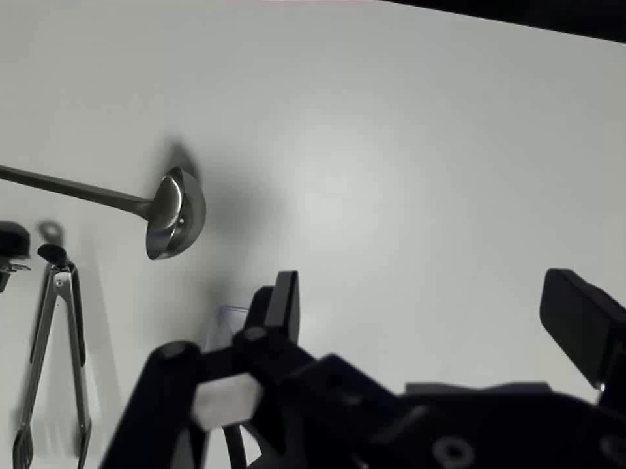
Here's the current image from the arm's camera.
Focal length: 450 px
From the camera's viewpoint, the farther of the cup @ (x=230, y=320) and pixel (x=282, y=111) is the cup @ (x=230, y=320).
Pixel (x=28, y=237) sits 46.1 cm from the camera.
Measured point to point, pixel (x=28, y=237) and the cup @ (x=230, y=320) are 22.3 cm apart.
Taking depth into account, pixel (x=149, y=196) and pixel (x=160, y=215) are 6.9 cm apart.
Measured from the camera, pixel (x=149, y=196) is 45.7 cm away.
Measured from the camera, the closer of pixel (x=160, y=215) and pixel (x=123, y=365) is pixel (x=160, y=215).
